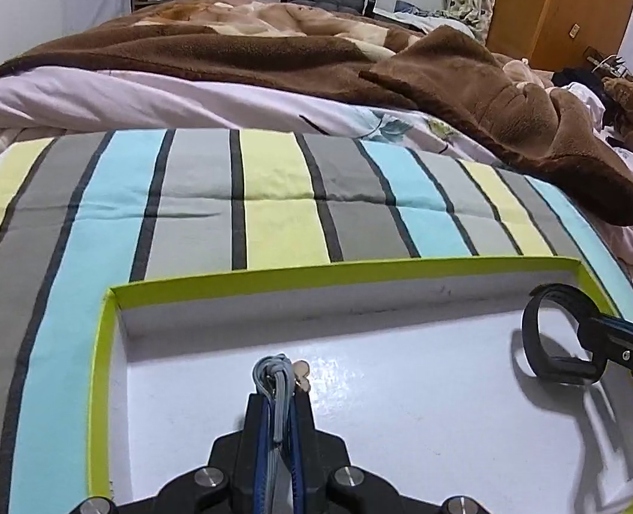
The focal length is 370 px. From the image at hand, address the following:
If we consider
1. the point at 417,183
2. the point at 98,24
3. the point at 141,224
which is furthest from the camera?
the point at 98,24

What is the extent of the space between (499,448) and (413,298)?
0.09 m

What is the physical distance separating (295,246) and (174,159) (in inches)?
4.45

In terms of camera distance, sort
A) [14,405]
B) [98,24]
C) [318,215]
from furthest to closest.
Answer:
[98,24], [318,215], [14,405]

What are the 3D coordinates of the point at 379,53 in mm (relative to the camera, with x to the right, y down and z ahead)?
(131, -403, 642)

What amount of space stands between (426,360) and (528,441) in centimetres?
6.9

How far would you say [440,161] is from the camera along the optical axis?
32.0 cm

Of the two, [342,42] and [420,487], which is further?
[342,42]

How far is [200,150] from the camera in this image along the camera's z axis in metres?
0.25

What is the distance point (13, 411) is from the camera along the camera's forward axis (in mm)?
103

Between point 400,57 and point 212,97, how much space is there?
380 millimetres

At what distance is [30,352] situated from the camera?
123 mm

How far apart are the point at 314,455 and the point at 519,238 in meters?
0.26

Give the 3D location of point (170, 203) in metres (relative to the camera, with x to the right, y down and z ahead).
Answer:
(-0.085, -0.034, 0.205)

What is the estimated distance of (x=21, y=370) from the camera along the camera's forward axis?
116 mm

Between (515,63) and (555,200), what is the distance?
0.71m

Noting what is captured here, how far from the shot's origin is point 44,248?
16.4 cm

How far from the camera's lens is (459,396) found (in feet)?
0.50

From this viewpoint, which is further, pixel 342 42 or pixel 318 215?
pixel 342 42

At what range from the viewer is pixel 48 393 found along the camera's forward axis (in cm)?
11.4

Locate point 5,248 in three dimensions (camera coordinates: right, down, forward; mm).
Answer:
(-178, -12, 158)

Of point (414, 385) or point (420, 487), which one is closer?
point (420, 487)

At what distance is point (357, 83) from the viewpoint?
1.736 ft
